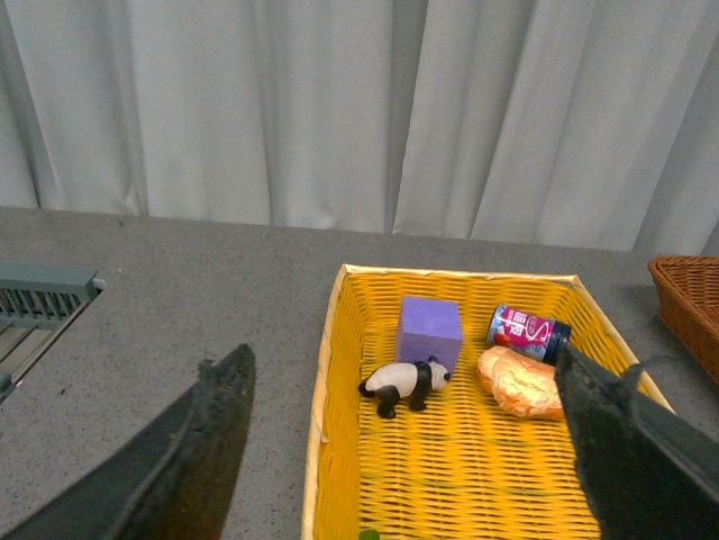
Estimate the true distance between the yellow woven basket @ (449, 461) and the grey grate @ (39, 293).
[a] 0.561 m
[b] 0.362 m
a
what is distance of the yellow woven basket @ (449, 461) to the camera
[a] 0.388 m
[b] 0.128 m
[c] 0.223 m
a
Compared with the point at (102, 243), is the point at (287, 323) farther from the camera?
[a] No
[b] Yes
a
